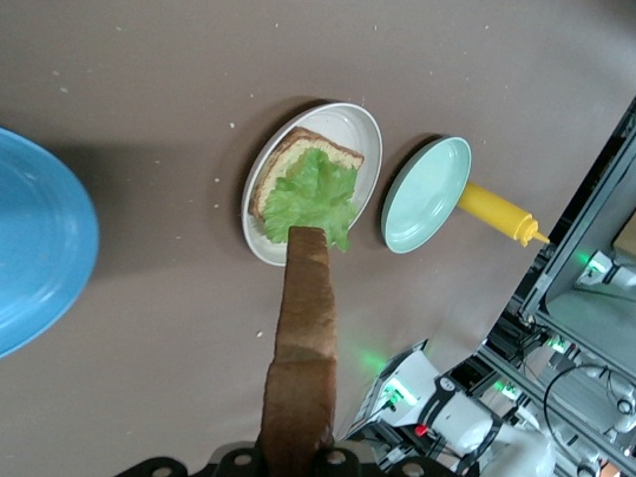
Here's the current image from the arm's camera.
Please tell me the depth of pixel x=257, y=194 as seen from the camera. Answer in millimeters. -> Somewhere near 457 millimeters.
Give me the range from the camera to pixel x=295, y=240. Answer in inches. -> I'd say 7.7 inches.
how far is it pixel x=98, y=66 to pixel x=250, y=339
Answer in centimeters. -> I get 40.3 centimeters.
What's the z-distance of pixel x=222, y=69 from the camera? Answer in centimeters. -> The depth is 38.5 centimeters.
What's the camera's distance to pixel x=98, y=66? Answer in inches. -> Approximately 12.6 inches.
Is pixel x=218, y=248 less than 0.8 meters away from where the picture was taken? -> yes
